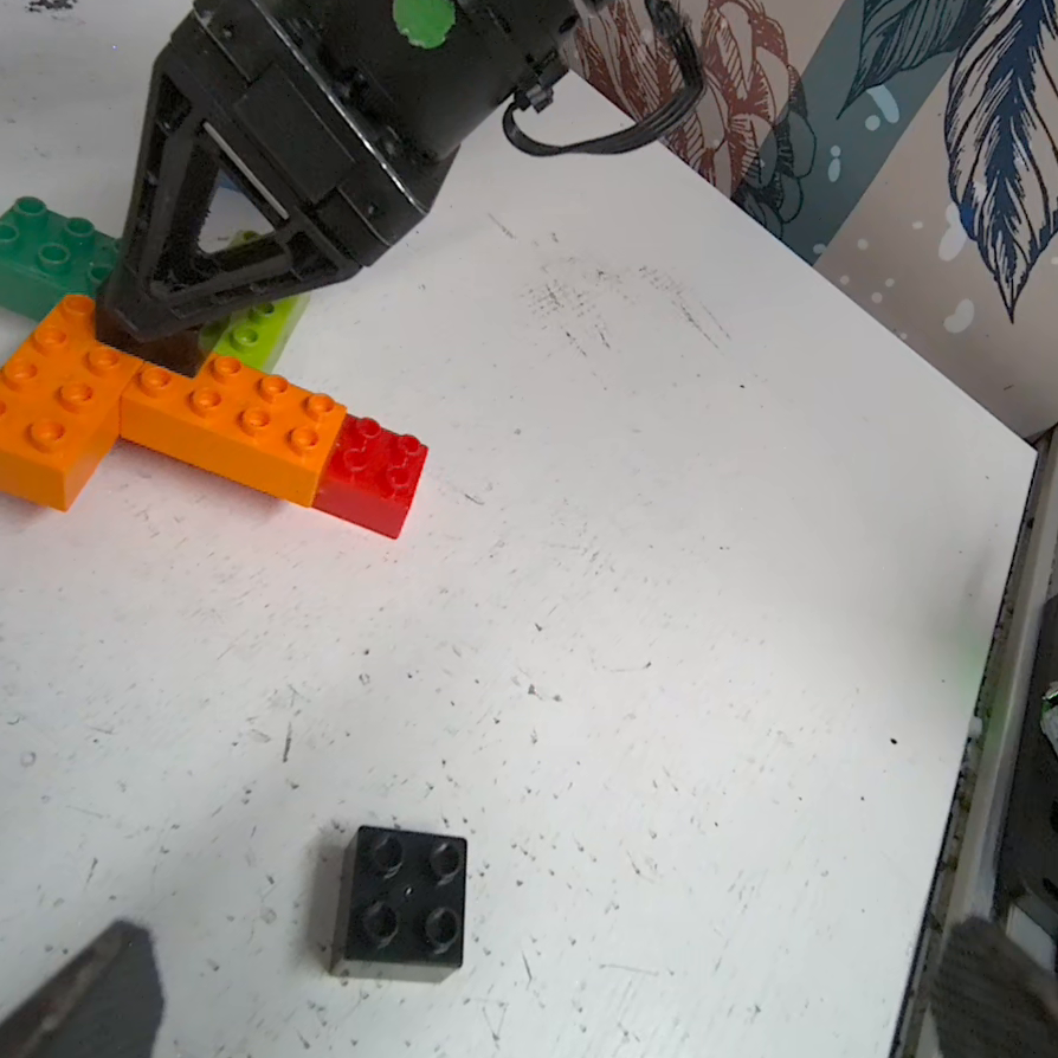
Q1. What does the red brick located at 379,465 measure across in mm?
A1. The red brick located at 379,465: about 31 millimetres.

